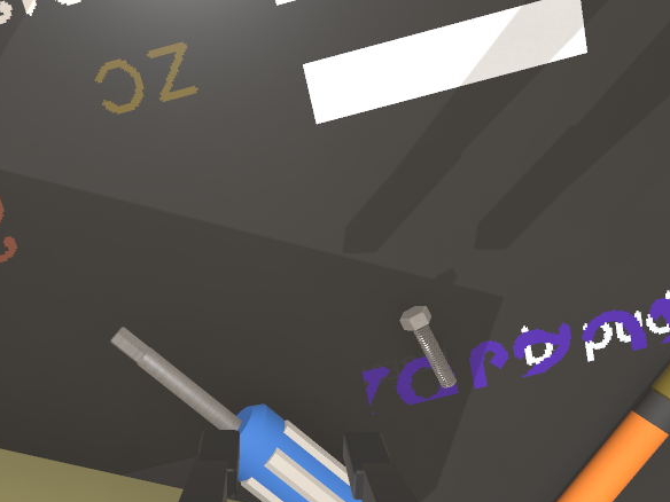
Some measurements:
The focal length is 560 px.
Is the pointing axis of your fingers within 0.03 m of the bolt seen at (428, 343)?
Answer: No.
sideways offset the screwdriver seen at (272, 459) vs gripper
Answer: The lateral offset of the screwdriver seen at (272, 459) from the gripper fingertips is 0.005 m left.
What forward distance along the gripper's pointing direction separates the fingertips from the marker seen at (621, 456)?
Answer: The axial distance from the jaws to the marker seen at (621, 456) is 0.023 m.
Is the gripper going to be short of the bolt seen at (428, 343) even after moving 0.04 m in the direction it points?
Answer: No.
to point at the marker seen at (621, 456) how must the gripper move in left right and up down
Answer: The lateral and vertical move bringing the gripper in line with the marker seen at (621, 456) is 0.102 m right and 0.018 m down.
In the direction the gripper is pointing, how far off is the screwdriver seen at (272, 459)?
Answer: To be level with the screwdriver seen at (272, 459), the gripper must still advance 0.008 m.
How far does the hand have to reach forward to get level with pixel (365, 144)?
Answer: Measured along the approach axis, the fingertips are short of pixel (365, 144) by 0.036 m.
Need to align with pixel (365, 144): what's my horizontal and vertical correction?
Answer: To line the gripper up with pixel (365, 144), it should move 0.022 m right and 0.074 m up.
